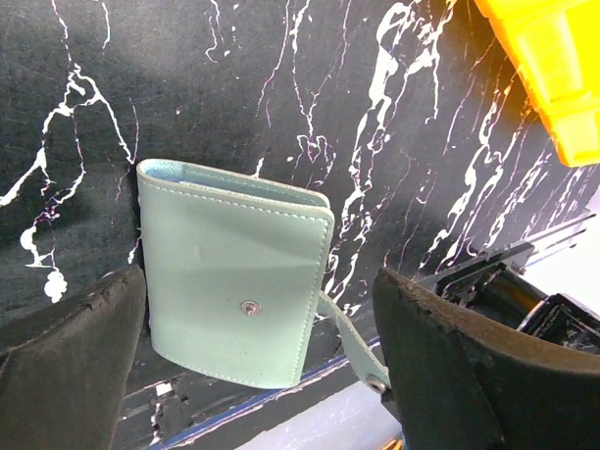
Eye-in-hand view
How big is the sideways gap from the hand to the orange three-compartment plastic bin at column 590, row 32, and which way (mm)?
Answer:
Right: 180 mm
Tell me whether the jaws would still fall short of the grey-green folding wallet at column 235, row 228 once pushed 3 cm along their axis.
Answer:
Nope
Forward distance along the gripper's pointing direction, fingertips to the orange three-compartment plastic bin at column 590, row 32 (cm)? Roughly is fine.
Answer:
14 cm
